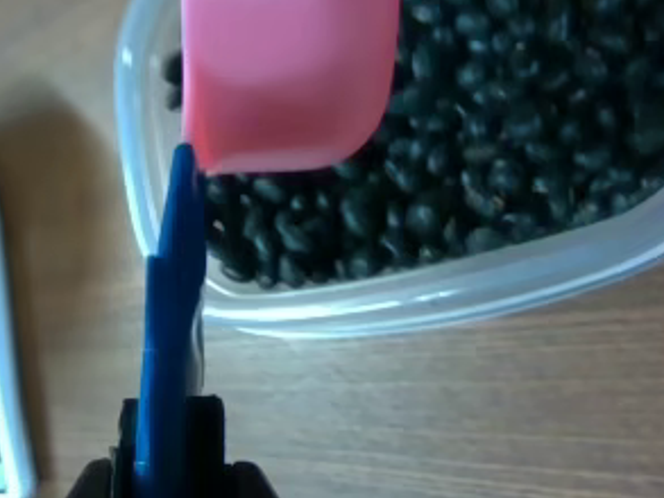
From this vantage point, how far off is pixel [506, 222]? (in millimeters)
194
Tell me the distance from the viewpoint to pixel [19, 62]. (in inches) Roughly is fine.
15
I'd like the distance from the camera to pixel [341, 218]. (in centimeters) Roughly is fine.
21
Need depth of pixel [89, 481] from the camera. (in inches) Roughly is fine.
3
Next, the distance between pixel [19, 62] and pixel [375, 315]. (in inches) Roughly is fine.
11
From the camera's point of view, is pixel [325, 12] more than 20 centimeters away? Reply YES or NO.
NO
